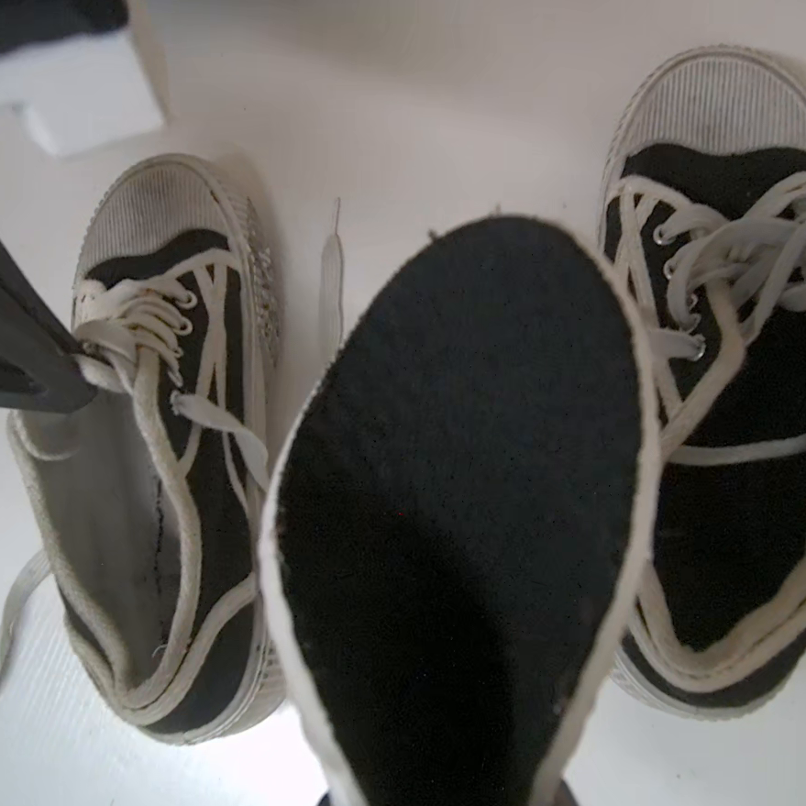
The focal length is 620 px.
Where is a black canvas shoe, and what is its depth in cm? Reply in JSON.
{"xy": [791, 259], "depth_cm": 19.9}
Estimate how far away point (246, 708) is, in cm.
24.1
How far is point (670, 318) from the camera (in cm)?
21.2
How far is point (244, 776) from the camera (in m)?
0.283
